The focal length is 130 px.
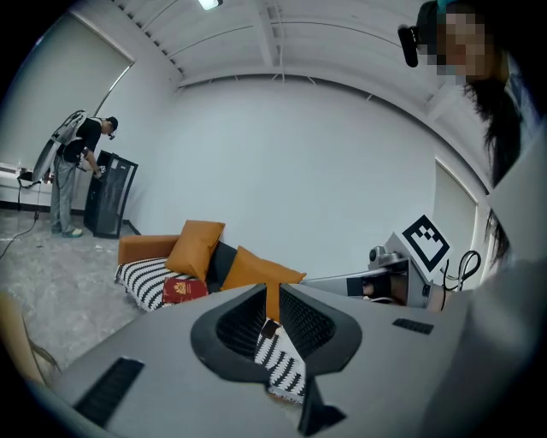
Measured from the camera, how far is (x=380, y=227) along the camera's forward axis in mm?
909

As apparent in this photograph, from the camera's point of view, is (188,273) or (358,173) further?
(358,173)

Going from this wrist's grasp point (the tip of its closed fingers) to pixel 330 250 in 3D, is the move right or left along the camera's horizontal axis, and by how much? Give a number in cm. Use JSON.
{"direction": "right", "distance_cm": 45.4}

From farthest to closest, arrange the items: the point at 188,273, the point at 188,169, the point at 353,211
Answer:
the point at 188,169 > the point at 353,211 > the point at 188,273

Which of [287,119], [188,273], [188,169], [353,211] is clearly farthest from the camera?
[188,169]

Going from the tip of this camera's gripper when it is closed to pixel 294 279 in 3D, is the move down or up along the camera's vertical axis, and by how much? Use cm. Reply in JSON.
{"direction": "down", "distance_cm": 34.3}

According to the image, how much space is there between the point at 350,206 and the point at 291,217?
0.51 metres

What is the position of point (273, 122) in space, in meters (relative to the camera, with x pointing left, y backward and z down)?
(-0.009, -1.127, -0.983)

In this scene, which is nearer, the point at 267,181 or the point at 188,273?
the point at 188,273

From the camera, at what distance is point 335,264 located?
96.4 centimetres

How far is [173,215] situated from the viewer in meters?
1.30

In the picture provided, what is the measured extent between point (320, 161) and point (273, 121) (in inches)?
25.42

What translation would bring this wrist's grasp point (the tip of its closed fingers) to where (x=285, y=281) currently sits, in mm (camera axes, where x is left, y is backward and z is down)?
(-77, -695, 357)

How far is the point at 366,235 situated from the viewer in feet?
3.05

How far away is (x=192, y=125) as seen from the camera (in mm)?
1349

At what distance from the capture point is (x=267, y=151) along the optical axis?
1.12m

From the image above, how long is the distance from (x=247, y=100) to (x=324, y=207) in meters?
1.53

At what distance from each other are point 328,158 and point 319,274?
985 mm

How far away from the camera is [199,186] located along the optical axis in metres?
1.25

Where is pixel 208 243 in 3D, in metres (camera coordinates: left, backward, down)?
(0.513, -0.967, 0.188)

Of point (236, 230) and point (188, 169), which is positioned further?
point (188, 169)

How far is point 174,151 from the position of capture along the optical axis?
1.38 meters

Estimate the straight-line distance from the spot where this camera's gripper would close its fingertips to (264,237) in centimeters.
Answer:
98.1

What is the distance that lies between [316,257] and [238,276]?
625 mm

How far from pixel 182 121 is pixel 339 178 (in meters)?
2.25

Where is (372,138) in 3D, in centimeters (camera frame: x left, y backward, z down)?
(-95.6, -94.3, -79.0)

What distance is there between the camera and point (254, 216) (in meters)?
1.11
